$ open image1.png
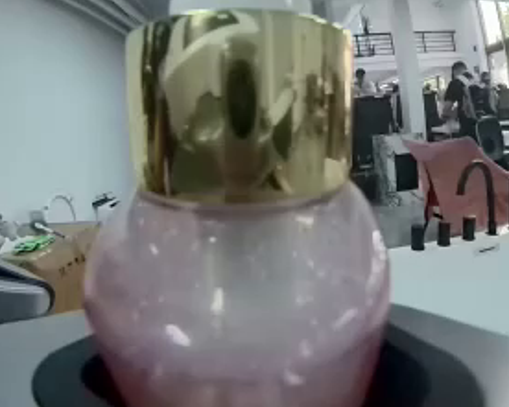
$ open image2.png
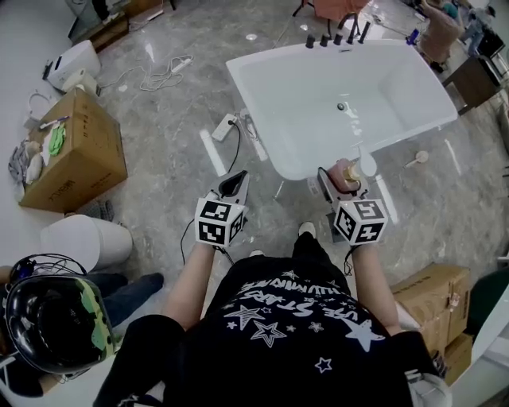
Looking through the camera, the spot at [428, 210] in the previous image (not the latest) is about 5.9 ft away.
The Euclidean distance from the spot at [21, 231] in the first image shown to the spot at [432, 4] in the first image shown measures 32.6 ft.
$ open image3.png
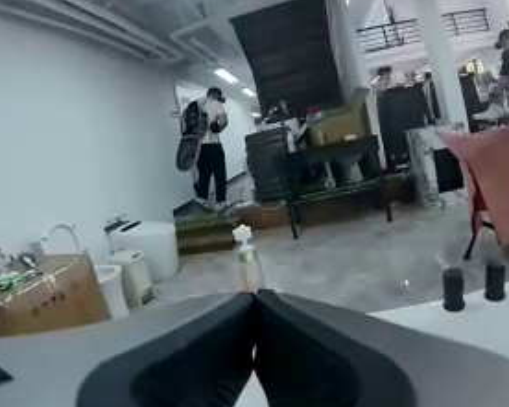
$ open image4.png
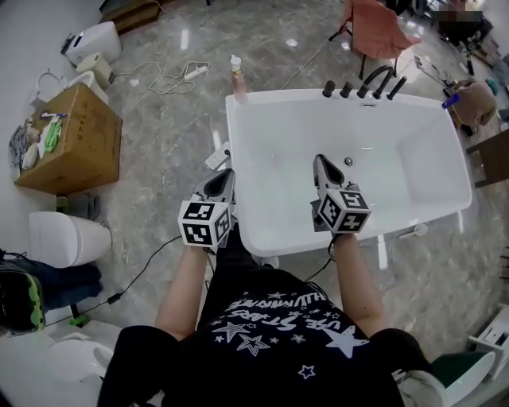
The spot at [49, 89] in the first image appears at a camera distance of 6.6 ft.
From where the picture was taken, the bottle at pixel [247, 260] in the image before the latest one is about 2.0 ft away.
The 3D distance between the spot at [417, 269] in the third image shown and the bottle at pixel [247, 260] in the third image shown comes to 5.0 ft.
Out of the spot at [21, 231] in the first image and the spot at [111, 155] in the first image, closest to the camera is the spot at [21, 231] in the first image.
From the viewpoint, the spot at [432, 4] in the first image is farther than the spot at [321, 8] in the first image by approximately 9.0 ft.
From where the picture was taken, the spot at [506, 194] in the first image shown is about 4.6 ft away.
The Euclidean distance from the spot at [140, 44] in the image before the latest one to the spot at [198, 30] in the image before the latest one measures 2.7 ft.
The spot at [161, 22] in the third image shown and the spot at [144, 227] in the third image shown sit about 8.7 ft from each other.
